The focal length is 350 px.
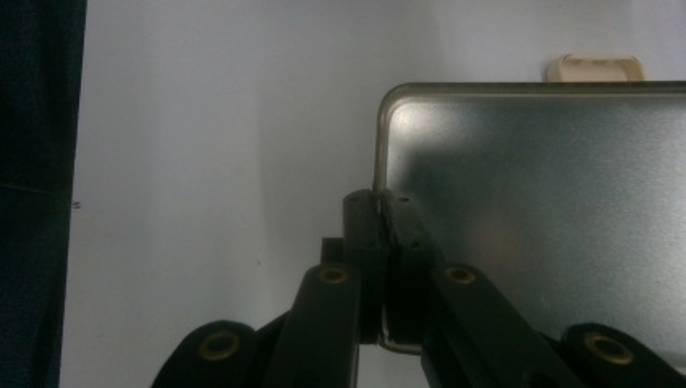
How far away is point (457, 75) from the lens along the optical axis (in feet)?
0.712

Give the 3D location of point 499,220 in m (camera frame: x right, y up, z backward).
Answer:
(0.048, -0.008, -0.106)

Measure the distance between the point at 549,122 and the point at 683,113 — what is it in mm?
36

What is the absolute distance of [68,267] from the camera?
143 millimetres

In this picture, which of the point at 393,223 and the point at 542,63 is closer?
the point at 393,223

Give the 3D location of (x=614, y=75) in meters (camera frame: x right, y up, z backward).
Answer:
(0.200, 0.088, -0.257)

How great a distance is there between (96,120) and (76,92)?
0.015 m

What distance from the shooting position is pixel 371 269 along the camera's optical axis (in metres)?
0.076

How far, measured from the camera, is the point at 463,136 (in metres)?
0.098

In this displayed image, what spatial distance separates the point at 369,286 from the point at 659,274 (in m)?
0.102

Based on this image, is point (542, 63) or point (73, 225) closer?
point (73, 225)

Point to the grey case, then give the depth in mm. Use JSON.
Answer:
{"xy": [550, 201], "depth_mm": 104}

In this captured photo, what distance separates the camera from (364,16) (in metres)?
0.206

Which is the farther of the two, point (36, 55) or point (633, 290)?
point (36, 55)

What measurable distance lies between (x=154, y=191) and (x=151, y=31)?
0.079 metres

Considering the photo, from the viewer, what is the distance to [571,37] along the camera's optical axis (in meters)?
0.254

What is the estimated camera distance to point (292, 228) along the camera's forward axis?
0.171m

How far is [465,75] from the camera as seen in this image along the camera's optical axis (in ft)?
0.719
